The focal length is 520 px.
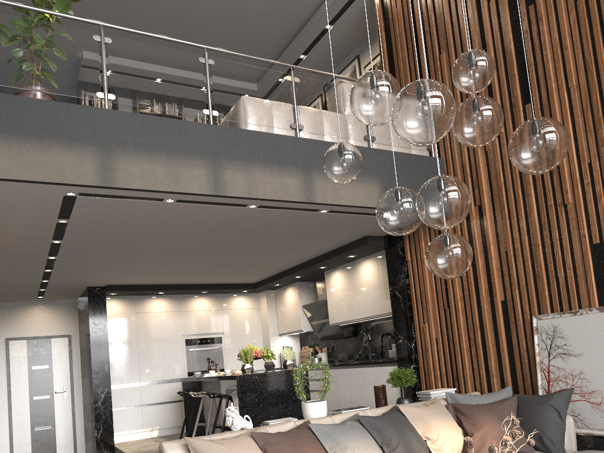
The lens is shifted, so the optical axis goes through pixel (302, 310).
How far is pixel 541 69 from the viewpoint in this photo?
14.7 ft

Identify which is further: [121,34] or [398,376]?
[121,34]

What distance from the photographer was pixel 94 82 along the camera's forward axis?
3.90 meters

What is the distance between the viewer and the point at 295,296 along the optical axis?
8.64 meters

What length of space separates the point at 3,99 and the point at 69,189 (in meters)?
0.69

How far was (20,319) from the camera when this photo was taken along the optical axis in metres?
8.52

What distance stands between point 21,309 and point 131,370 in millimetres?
2184

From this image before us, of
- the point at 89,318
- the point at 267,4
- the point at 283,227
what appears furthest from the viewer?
the point at 89,318

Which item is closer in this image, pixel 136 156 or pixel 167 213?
pixel 136 156

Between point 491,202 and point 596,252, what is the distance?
3.86 feet

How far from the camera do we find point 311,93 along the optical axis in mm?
4868

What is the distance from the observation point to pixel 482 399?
4393 millimetres

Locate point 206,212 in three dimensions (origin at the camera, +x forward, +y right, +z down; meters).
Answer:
(4.62, -0.86, -0.88)

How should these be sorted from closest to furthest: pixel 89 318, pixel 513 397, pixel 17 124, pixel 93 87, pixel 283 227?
pixel 17 124 < pixel 93 87 < pixel 513 397 < pixel 283 227 < pixel 89 318

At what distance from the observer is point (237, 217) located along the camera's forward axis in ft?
16.0

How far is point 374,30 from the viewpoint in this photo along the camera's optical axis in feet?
23.8

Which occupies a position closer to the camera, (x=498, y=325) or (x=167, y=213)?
(x=167, y=213)

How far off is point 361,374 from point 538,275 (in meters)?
2.80

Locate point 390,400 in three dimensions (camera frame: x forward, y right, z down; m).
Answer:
(6.28, 1.08, 1.09)

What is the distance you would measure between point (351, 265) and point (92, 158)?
4.14m

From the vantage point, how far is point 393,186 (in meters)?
5.11

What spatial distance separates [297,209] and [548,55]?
8.21 ft

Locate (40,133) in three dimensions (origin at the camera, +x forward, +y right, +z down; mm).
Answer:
(3592, -1820, -1231)
